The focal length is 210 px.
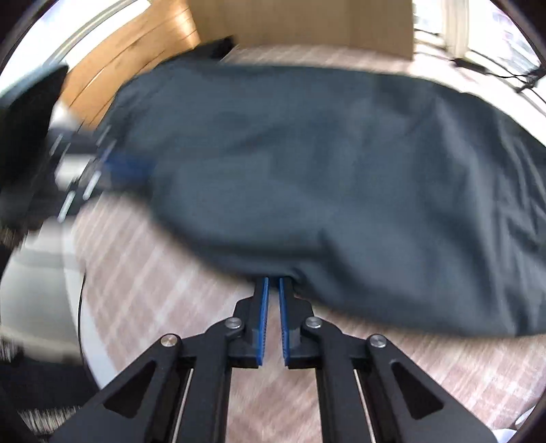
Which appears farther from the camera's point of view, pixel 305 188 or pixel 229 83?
pixel 229 83

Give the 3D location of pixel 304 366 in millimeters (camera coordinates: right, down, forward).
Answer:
(11, 50, 63)

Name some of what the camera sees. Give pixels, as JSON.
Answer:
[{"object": "cardboard board", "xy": [300, 24]}]

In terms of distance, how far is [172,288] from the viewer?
0.127 metres

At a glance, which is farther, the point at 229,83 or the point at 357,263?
the point at 229,83

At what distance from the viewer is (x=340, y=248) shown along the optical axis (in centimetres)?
9.5

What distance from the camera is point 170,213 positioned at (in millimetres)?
134

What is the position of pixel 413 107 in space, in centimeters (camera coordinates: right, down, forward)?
(11.3, -9.8, 11.9)

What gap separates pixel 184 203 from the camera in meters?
0.128

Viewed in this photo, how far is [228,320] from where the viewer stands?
0.076 metres

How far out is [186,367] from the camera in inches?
2.38

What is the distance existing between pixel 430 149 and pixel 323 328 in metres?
0.128

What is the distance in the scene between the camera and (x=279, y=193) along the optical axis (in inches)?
4.60

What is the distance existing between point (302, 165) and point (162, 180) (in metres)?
0.108

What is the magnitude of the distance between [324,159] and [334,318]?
92mm

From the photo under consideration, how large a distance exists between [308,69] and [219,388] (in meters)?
0.255

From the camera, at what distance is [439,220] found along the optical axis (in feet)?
0.285

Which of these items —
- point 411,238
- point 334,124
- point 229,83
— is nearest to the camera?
point 411,238
